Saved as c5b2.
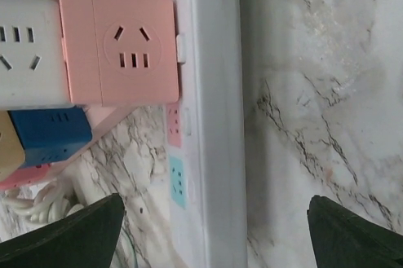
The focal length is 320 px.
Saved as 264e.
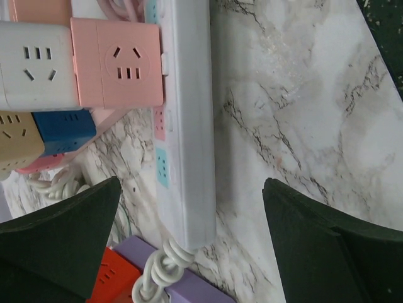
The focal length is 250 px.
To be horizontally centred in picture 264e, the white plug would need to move right.
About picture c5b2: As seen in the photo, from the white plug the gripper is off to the right.
